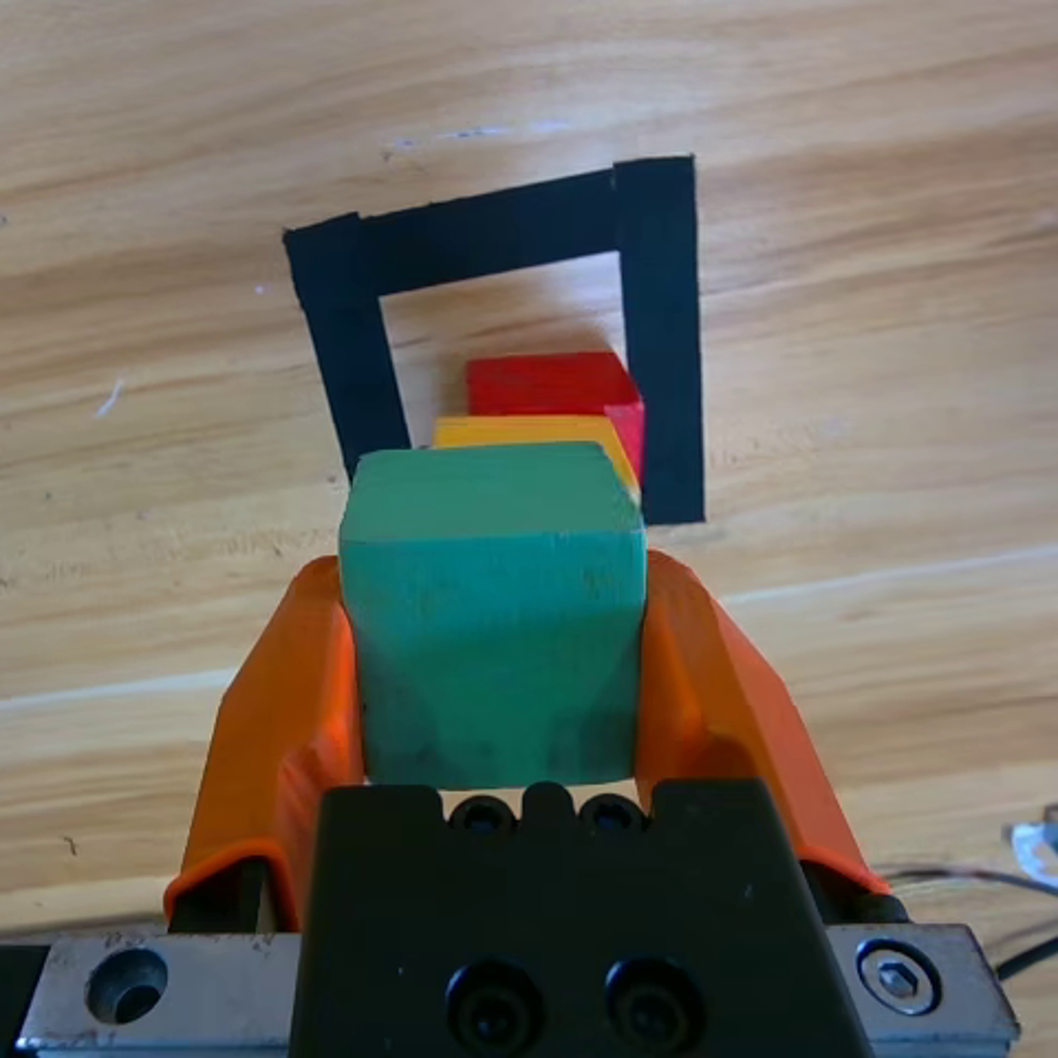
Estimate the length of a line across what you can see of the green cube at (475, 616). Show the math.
Physical span ≈ 3.9 cm
Edges: (349, 616), (644, 616)
Span in the image = 644 - 349 = 295 px
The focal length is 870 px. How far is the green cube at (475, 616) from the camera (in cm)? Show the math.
Distance from the camera = focal length × physical span / span in the image = 870 × 3.9 / 295 = 11.5 cm
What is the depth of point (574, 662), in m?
0.116
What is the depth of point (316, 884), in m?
0.070
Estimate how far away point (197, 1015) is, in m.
0.069
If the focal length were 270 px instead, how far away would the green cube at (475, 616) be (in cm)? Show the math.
Distance from the camera = focal length × physical span / span in the image = 270 × 3.9 / 295 = 3.6 cm
